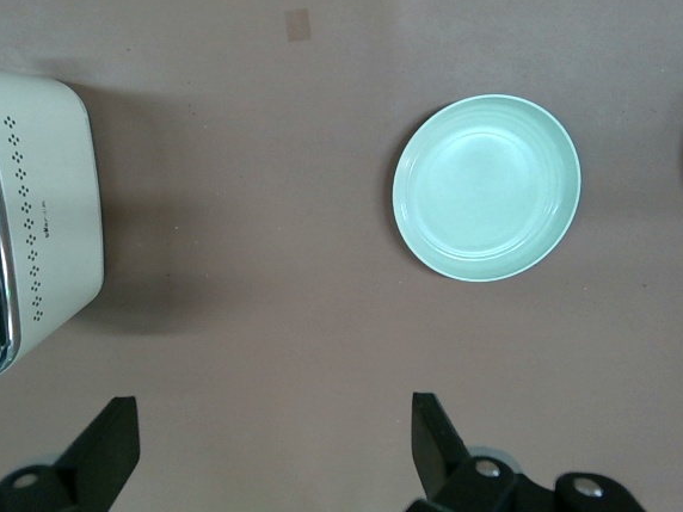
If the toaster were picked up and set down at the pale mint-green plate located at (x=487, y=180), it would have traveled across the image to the right.
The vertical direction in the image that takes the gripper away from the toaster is down.
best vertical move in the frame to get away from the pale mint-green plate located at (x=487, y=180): down
